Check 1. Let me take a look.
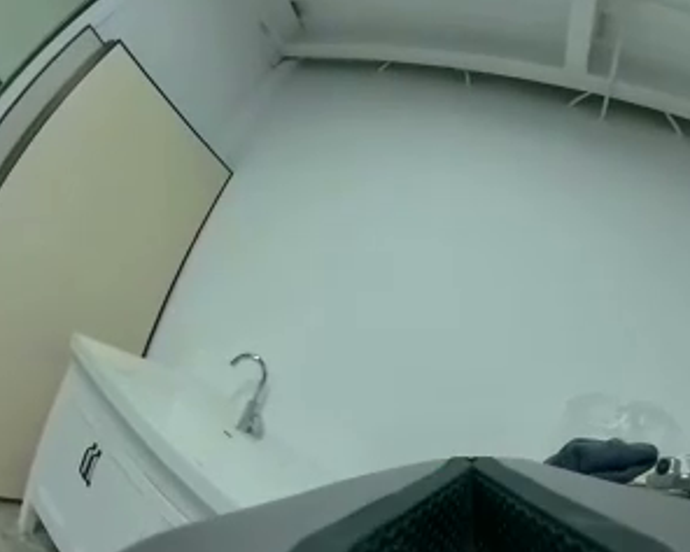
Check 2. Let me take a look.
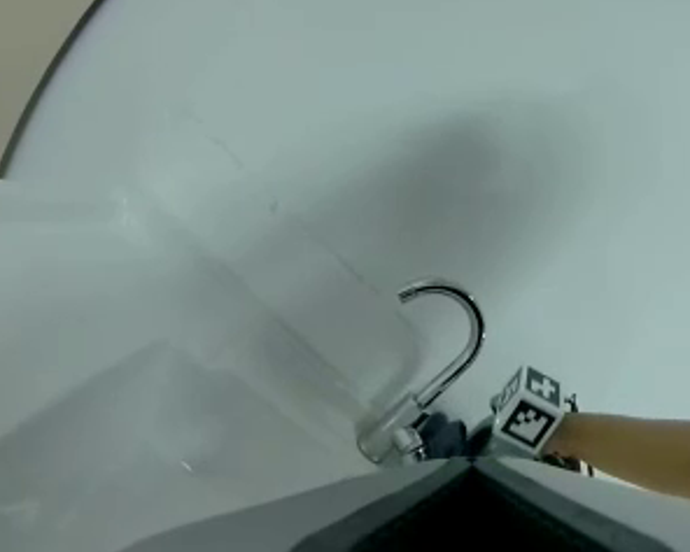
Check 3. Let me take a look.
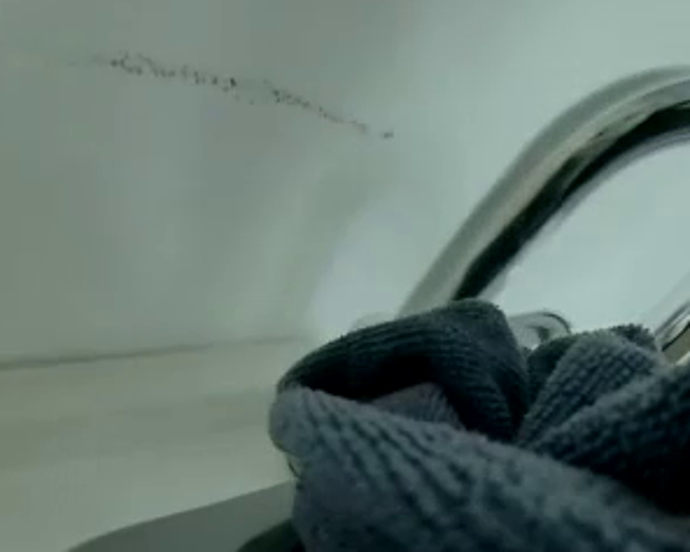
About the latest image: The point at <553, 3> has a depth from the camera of 0.11 m.
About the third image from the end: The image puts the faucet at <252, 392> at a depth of 1.42 m.
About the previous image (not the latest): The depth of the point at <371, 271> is 0.52 m.
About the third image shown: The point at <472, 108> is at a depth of 0.14 m.
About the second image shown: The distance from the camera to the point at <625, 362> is 0.50 m.
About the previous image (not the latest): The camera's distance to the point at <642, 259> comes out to 0.48 m.
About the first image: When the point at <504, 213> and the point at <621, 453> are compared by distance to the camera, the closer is the point at <621, 453>.
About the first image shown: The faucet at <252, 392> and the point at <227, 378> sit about 0.16 m from each other.
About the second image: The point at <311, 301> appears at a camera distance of 0.53 m.
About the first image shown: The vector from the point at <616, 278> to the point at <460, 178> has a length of 0.82 m.
